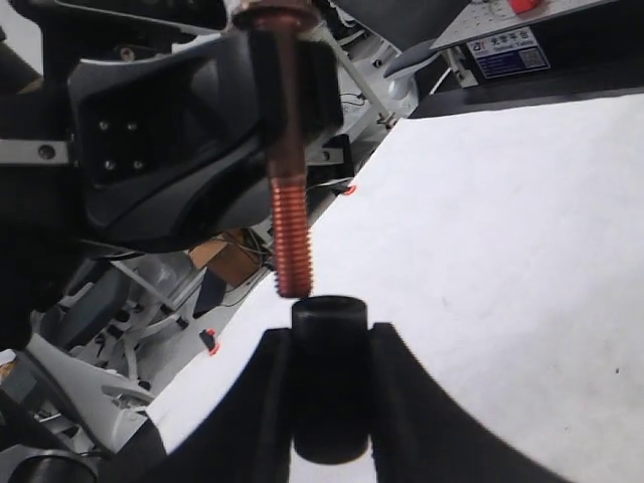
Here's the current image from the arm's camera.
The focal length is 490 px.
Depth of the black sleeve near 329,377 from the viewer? Roughly 0.105 meters.
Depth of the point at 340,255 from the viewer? Roughly 0.569 meters.
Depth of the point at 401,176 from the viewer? Roughly 0.605 meters.
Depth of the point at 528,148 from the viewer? Roughly 0.497 meters.
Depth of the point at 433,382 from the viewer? Roughly 0.092 meters.
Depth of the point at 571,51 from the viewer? Roughly 0.550 meters.
